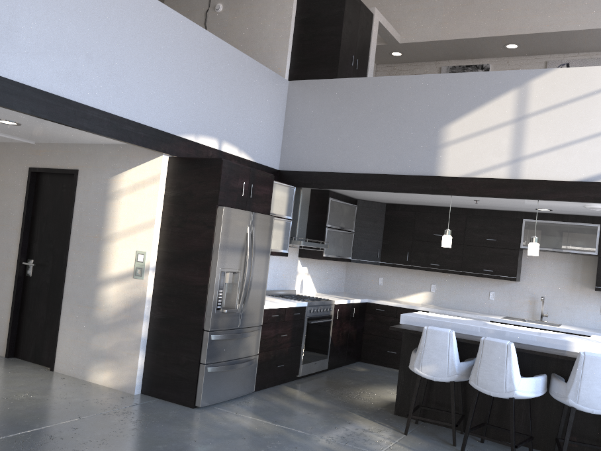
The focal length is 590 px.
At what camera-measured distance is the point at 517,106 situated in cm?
585

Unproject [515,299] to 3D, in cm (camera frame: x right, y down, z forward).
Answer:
(290, 99, 789)

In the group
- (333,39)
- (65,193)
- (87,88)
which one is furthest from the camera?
(333,39)

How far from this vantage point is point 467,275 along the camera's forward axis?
27.0 ft

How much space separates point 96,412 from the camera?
4673 mm

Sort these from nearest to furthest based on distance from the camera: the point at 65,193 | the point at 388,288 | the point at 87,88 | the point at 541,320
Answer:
the point at 87,88, the point at 65,193, the point at 541,320, the point at 388,288

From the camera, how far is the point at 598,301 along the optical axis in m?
7.41

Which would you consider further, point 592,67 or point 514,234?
point 514,234

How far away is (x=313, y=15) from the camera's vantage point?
7149mm

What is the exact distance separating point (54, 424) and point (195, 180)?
7.45 ft

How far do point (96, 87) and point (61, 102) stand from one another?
383mm

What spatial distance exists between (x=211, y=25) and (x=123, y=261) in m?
3.80

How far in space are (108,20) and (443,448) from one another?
4.36 m

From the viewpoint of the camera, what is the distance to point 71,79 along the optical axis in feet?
14.6

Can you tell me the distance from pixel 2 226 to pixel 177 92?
8.58ft

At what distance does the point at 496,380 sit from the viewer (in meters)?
4.51

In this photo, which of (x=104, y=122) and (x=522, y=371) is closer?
(x=104, y=122)

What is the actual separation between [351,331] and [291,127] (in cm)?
280

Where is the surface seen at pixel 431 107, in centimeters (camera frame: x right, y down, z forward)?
(140, -126, 628)

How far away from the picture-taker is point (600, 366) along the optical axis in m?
4.32

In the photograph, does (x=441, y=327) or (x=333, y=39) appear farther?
(x=333, y=39)

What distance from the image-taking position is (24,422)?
13.9 ft

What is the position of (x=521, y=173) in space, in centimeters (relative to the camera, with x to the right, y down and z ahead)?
(218, -51, 578)
